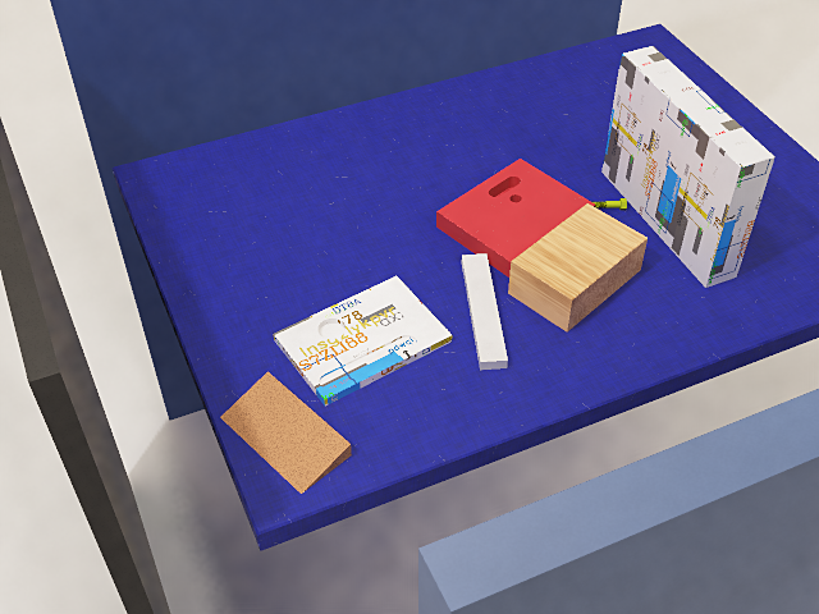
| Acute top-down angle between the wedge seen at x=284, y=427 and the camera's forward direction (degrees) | 44° |
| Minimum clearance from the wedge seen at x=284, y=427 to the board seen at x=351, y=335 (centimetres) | 2cm |
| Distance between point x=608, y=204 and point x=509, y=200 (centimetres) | 12cm |
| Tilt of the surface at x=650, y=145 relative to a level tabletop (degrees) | 90° |
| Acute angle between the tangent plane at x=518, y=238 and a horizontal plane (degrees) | 0° |
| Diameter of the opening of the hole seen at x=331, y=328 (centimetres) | 3cm |
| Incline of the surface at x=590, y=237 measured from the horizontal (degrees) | 0° |
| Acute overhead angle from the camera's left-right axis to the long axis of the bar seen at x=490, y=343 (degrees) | 85° |
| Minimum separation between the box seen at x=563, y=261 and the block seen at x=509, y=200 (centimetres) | 1cm |
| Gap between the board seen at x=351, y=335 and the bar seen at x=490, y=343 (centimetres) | 2cm |
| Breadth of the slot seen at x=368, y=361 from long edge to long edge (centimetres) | 2cm |
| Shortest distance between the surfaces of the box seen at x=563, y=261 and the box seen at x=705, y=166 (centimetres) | 5cm |
